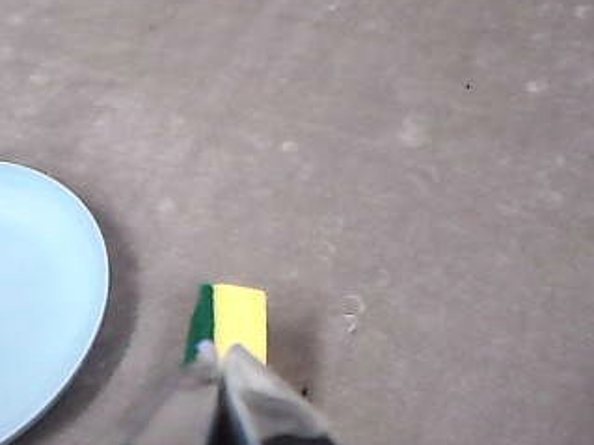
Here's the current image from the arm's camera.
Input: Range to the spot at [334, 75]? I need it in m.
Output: 0.554 m
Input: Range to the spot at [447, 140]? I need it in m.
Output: 0.512 m
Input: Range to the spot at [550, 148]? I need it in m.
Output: 0.506 m
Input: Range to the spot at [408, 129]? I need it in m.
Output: 0.520 m
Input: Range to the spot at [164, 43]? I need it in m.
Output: 0.580 m
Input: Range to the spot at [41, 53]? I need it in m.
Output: 0.580 m
